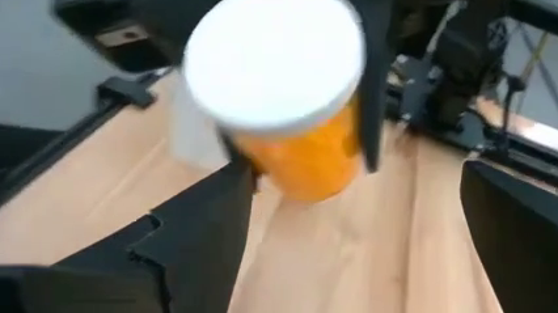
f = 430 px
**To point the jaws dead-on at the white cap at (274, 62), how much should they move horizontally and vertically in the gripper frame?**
23 mm to the left / 28 mm up

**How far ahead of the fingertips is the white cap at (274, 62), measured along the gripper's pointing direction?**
8 mm

